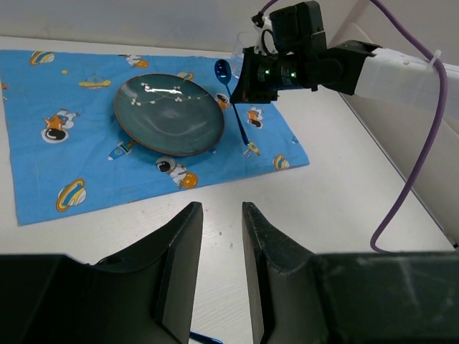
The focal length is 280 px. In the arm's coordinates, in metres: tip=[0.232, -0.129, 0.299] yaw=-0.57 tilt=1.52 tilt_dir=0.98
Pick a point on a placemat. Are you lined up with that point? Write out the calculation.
Placemat: at (77, 164)
Where the gripper would land if lowered straight down: (152, 308)
Gap right in the picture ≈ -0.149 m
Gap up in the picture ≈ 0.201 m
Picture right, in the arm's axes = (cos(yaw), sin(yaw)) = (cos(-0.57), sin(-0.57)) = (0.842, -0.540)
Picture up, in the arm's axes = (-sin(yaw), cos(yaw)) = (0.540, 0.842)
Move = gap right × picture right + gap up × picture up = -0.149 × (0.842, -0.540) + 0.201 × (0.540, 0.842) = (-0.017, 0.250) m
New position = tip + move = (0.232, -0.129) + (-0.017, 0.250) = (0.215, 0.121) m
Distance to move = √((-0.017)² + 0.250²) = 0.251 m
Lined up (within 0.02 m)? 0.251 ≥ 0.02, so no
